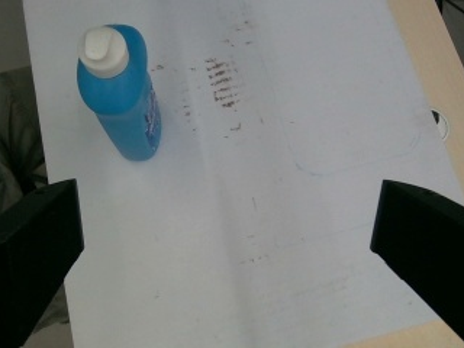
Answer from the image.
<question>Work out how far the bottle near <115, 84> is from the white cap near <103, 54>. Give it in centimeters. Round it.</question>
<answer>I get 3 centimeters.</answer>
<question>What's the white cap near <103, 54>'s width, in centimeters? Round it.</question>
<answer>Around 3 centimeters across.</answer>
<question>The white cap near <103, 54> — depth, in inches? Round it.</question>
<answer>Approximately 8 inches.</answer>
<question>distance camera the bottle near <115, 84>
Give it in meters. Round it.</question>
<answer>Roughly 0.23 meters.</answer>
